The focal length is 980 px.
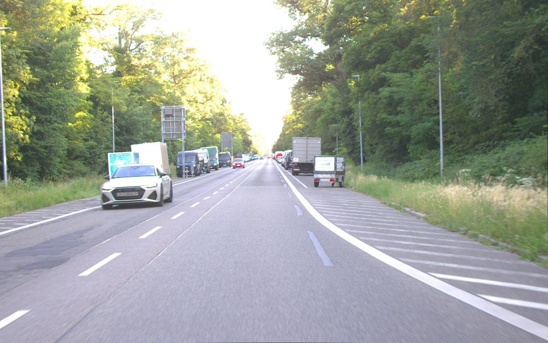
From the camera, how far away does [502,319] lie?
927 centimetres

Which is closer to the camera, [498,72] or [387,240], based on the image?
[387,240]

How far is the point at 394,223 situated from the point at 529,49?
71.7 ft

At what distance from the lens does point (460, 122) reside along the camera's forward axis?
5919 cm

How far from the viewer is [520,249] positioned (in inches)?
619

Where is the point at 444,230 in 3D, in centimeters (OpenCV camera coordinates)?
(360, 130, 2043)

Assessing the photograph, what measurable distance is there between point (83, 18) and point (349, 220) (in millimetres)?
46069

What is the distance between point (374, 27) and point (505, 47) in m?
31.2

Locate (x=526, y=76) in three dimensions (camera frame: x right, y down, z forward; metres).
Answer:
(13.03, -4.65, 50.18)

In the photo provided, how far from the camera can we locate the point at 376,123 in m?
77.0

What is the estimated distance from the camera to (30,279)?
41.6 ft

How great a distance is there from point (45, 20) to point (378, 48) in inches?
867

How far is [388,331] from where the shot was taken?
8.62 meters

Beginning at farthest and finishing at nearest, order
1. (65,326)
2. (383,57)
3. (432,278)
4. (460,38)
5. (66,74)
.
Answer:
(383,57)
(66,74)
(460,38)
(432,278)
(65,326)

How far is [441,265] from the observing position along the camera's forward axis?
13.9 meters

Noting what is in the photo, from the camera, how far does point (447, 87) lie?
57.3 m

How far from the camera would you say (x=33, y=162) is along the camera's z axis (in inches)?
2291

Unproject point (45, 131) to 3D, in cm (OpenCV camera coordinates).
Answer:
(-1393, -220, 6010)

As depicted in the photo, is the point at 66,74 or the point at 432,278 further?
the point at 66,74

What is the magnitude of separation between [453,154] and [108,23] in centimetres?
3364

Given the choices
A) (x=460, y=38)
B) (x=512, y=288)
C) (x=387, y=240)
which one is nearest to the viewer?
(x=512, y=288)

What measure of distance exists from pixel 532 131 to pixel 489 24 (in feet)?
17.1

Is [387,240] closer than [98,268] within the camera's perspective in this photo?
No
